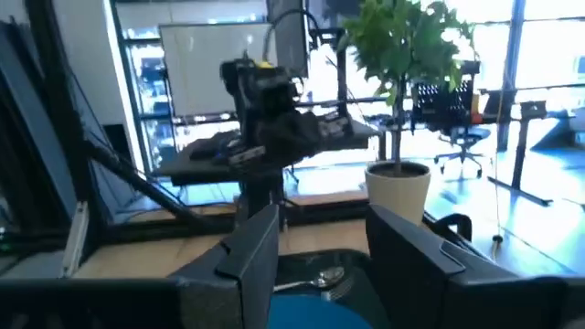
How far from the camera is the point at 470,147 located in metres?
3.69

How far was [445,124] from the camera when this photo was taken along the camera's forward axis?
2.40 m

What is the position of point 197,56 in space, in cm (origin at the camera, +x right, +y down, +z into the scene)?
(-96.0, -105.5, 285.3)

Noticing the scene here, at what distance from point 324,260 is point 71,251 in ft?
1.63

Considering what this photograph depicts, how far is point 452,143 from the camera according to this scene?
375.5 centimetres

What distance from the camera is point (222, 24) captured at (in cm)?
280.0

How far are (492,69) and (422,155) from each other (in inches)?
50.40

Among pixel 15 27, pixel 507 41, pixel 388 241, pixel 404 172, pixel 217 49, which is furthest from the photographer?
pixel 507 41

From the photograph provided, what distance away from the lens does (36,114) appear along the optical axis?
6.824ft

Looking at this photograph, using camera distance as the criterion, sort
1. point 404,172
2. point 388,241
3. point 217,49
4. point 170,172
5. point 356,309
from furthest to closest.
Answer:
point 217,49
point 170,172
point 404,172
point 356,309
point 388,241

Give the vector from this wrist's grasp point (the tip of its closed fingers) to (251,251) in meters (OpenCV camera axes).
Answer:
(-0.021, 0.001, -0.041)

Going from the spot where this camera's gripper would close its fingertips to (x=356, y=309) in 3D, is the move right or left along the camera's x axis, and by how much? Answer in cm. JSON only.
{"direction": "right", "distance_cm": 7.5}

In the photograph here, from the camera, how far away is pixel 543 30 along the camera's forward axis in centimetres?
356.0

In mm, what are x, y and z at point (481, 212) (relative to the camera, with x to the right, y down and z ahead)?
(1616, 412, 2599)

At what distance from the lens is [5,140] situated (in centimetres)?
190.8

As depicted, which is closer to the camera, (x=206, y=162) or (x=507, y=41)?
(x=206, y=162)

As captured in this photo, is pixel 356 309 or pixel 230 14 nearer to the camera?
pixel 356 309

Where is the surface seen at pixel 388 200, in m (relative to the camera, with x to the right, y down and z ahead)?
(0.178, 0.068, 0.580)

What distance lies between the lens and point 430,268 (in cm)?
6.5

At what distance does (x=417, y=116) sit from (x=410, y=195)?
197.4cm

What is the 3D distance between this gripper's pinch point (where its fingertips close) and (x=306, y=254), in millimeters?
461

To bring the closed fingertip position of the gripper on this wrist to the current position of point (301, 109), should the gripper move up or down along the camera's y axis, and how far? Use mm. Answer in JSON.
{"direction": "up", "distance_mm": 99}

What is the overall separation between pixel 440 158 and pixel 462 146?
30.0cm

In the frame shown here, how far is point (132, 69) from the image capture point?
3.06m

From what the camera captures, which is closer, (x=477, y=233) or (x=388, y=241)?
(x=388, y=241)

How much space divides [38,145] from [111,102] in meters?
1.05

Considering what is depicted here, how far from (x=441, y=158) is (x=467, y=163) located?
0.997ft
